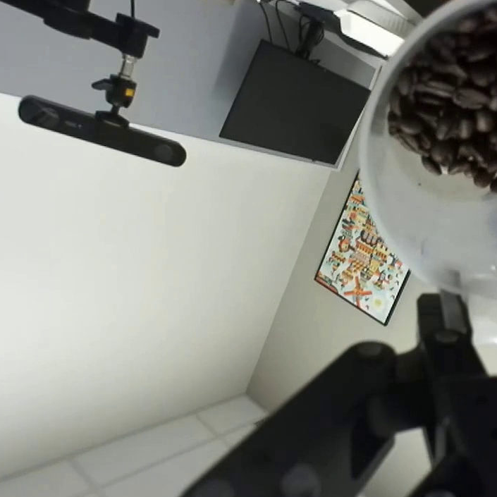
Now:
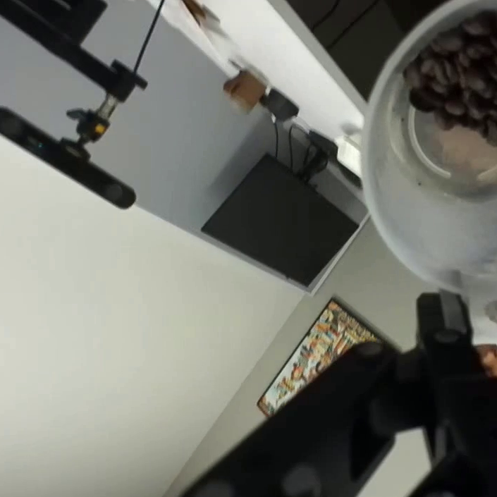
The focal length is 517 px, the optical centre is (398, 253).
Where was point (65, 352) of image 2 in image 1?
[132, 278]
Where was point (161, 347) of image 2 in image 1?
[213, 253]
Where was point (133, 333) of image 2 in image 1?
[185, 247]
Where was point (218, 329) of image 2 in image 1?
[259, 224]
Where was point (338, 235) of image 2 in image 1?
[352, 106]
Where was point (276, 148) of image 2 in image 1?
[268, 30]
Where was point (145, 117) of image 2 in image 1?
hidden
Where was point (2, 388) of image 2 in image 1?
[90, 321]
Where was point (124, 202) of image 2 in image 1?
[175, 161]
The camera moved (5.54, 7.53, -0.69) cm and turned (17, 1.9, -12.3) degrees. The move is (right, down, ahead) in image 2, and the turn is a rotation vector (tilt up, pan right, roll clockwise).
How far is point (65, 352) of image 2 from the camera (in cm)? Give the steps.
In image 1: (132, 278)
Lens distortion: small
With the camera's turn undone = (132, 278) rotated by (-17, -1.9, 12.3) degrees = (81, 375)
Disparity in y = 375 − 352 = 23 px
Pixels from centre = 375 − 253 = 122 px
Depth = (focal length × move down − pixels from centre × move ahead) / disparity = (517 × 7.53 − 122 × (-0.69)) / 23 = (3893.01 − (-84.18)) / 23 = 3977.19 / 23 = 172.9 cm
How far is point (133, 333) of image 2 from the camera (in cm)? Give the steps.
In image 1: (185, 247)
Lens distortion: small
With the camera's turn undone = (185, 247) rotated by (-17, -1.9, 12.3) degrees = (148, 354)
Disparity in y = 354 − 333 = 21 px
Pixels from centre = 354 − 253 = 101 px
Depth = (focal length × move down − pixels from centre × move ahead) / disparity = (517 × 7.53 − 101 × (-0.69)) / 21 = (3893.01 − (-69.69)) / 21 = 3962.7 / 21 = 188.7 cm
